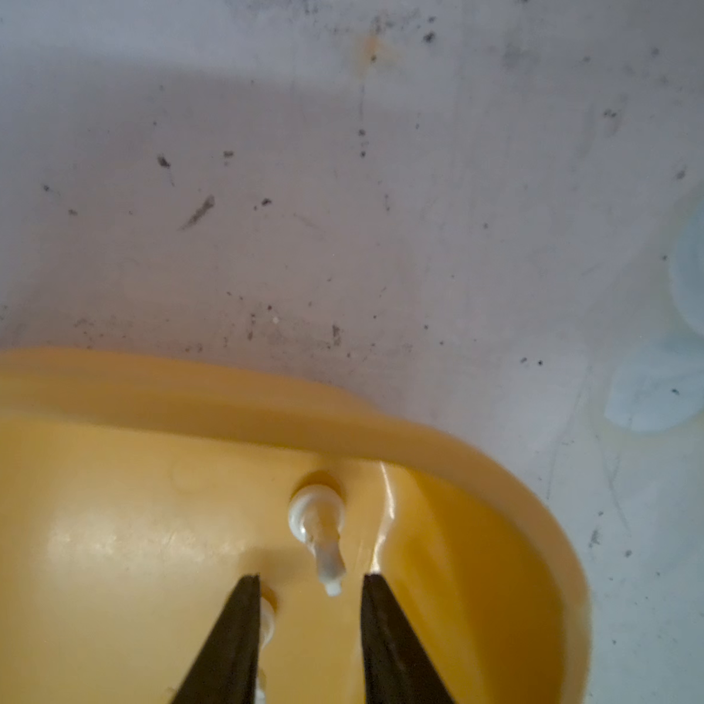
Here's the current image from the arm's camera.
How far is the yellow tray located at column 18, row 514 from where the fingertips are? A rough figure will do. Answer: 9 cm.
